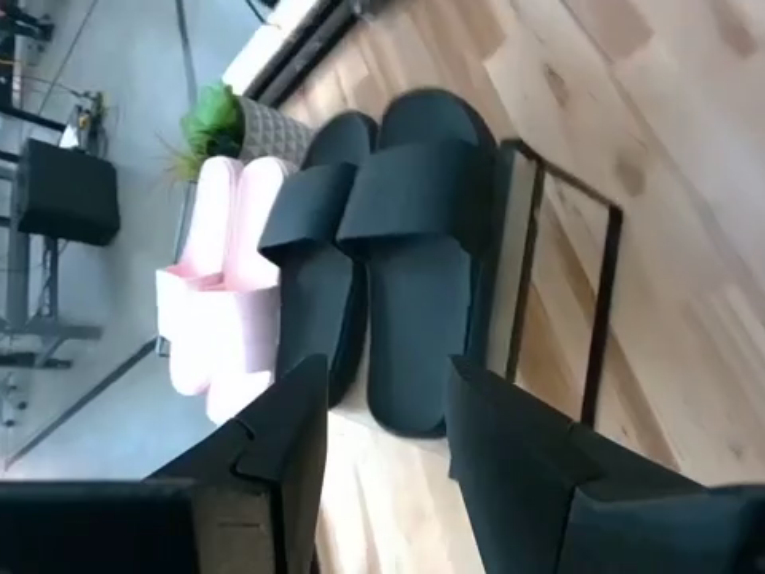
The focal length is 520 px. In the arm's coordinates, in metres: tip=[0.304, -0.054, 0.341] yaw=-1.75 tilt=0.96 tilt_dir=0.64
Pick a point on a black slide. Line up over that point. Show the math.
Black slide: pixel (321, 273)
Where the gripper would land: (740, 407)
Offset right in the picture ~ -0.224 m
Offset up in the picture ~ 0.106 m
Picture right, in the arm's axes = (cos(yaw), sin(yaw)) = (cos(-1.75), sin(-1.75)) = (-0.178, -0.984)
Picture up, in the arm's axes = (-sin(yaw), cos(yaw)) = (0.984, -0.178)
Move = offset right * picture right + offset up * picture up = -0.224 * (-0.178, -0.984) + 0.106 * (0.984, -0.178) = (0.144, 0.202) m
New position = tip + move = (0.304, -0.054) + (0.144, 0.202) = (0.448, 0.148) m
Distance to move = sqrt(0.144**2 + 0.202**2) = 0.248 m
Lined up to begin with (within 0.02 m)? 0.248 >= 0.02, so no
